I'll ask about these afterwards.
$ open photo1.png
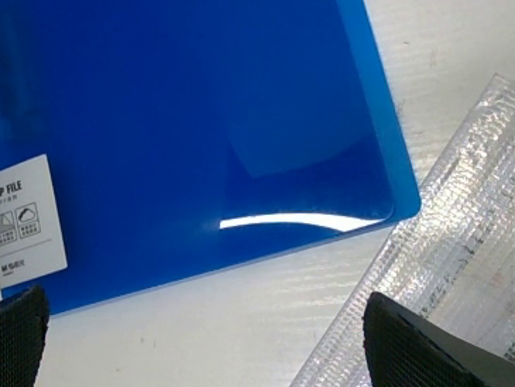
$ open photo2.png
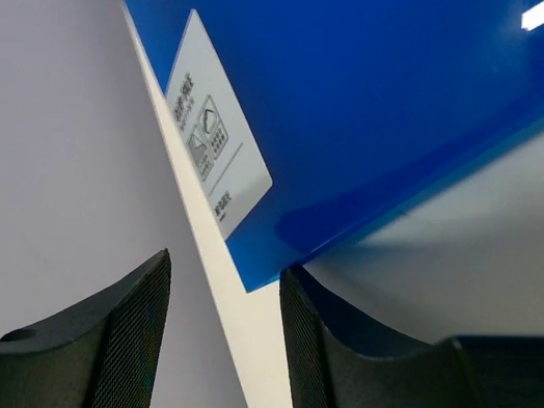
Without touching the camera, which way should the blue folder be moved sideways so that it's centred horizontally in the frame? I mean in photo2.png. left
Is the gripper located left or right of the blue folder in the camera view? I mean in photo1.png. right
